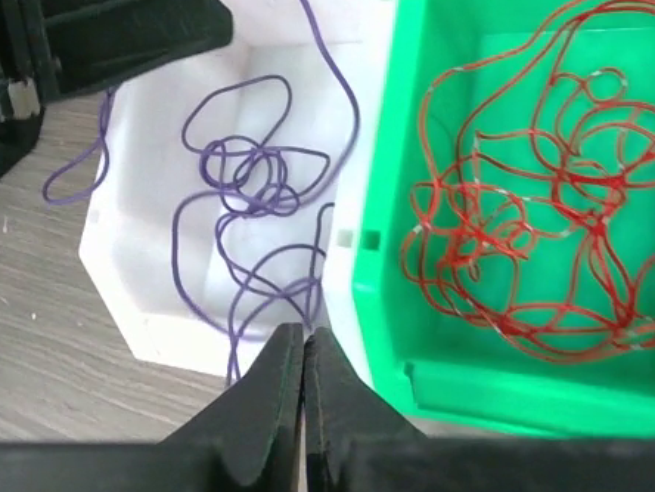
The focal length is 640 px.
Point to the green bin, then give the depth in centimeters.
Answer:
(390, 123), 21.3 centimeters

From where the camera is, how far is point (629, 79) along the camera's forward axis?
258 mm

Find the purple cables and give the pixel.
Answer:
(264, 183)

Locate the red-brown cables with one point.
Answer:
[552, 152]

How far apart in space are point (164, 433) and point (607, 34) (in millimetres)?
271

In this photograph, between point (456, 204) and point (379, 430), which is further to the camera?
point (456, 204)

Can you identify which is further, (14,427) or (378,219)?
(14,427)

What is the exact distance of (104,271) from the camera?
263mm

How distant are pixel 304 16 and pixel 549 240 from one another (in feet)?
0.497

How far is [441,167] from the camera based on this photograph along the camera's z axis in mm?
241

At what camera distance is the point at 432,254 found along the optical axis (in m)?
0.238

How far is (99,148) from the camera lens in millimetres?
373

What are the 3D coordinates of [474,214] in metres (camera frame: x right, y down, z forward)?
(0.060, -0.012, 0.262)

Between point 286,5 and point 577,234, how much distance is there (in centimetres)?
16.3

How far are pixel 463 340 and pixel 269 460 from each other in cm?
19.4

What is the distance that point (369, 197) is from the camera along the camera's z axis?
21.0 cm

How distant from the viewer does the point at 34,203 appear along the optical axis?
38.5 centimetres

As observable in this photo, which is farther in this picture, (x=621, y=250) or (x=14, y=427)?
(x=14, y=427)

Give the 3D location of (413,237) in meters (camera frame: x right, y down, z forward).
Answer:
(0.029, -0.003, 0.220)

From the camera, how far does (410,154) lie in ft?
0.704
